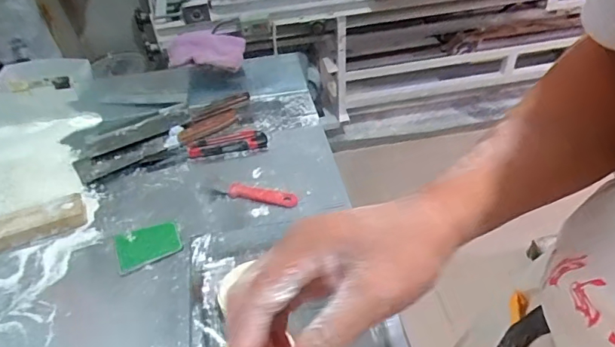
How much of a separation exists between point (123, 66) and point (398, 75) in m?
1.263

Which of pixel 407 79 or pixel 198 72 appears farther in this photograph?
pixel 407 79

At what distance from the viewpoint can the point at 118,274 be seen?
27.71 inches

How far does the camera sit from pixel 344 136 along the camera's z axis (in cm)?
232.1

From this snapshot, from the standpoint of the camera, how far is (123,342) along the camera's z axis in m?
0.632

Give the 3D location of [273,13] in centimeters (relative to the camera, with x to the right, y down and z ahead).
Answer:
(-12.5, -59.3, 177.4)

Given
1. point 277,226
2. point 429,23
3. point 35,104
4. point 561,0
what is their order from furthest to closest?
point 429,23 → point 561,0 → point 35,104 → point 277,226

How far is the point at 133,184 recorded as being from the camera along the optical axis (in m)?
0.837

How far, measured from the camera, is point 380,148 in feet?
7.866

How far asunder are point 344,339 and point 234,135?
68.3 cm

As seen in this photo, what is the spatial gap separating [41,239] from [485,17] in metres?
2.457

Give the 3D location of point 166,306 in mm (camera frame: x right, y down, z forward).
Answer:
(-198, 187, 671)

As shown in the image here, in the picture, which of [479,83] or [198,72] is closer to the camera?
[198,72]

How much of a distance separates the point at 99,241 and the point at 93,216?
5.1 centimetres

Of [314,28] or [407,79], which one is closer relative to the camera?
[314,28]

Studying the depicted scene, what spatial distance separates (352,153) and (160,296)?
174.1 centimetres

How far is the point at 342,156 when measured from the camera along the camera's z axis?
2.334 m

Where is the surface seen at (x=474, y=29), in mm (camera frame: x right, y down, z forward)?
(904, -782, 2581)

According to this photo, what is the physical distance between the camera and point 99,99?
976mm

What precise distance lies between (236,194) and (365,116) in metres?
1.662

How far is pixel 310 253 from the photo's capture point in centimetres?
26.7

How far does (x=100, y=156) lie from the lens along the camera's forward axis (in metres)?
0.888

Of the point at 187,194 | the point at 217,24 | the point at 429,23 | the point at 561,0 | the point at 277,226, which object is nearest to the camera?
the point at 277,226
